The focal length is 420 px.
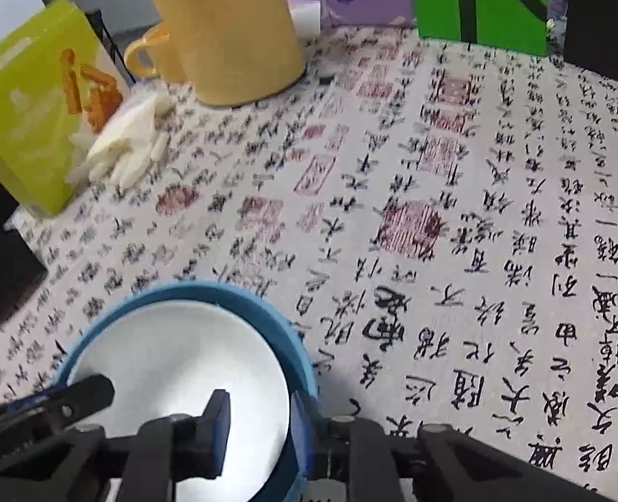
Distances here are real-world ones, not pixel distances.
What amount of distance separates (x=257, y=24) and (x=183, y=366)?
0.374 meters

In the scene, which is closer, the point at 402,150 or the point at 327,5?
the point at 402,150

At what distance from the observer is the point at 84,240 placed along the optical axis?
38.5 cm

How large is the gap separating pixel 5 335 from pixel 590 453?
490 mm

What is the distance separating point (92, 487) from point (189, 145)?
0.423 m

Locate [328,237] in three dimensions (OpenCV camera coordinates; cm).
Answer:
(1.5, -1.0, 32.0)

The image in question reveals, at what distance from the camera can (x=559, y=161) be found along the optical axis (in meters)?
0.330

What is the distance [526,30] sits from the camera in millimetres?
432

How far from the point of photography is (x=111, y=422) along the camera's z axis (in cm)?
18.5

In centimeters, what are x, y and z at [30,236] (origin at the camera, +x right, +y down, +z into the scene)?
(-32.4, -2.6, 41.5)

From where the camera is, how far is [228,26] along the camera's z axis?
39.8 cm

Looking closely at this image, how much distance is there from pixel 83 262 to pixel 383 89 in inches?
14.31

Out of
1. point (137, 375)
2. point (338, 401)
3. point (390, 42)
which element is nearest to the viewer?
point (137, 375)

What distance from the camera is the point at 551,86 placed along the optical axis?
15.93 inches

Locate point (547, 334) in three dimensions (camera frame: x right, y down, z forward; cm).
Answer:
(15.7, 4.9, 23.8)

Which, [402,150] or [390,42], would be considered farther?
[390,42]

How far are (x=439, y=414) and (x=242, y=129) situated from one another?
1.136ft

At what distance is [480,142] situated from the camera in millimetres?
361

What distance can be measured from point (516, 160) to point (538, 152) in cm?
2.9

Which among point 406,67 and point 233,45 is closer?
point 233,45

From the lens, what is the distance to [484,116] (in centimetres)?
38.4

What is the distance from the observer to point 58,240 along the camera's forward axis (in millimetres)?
396

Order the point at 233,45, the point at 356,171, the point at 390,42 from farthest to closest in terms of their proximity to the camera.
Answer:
1. the point at 390,42
2. the point at 233,45
3. the point at 356,171
